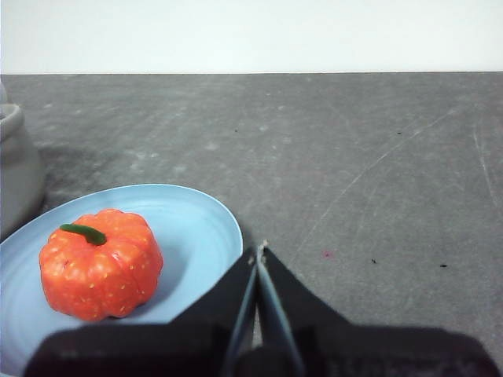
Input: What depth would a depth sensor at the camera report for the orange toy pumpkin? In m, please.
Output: 0.224 m
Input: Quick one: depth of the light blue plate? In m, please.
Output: 0.312 m
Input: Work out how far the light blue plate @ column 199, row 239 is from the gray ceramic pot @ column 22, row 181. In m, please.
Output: 0.160 m
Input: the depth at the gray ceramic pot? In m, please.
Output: 0.307 m
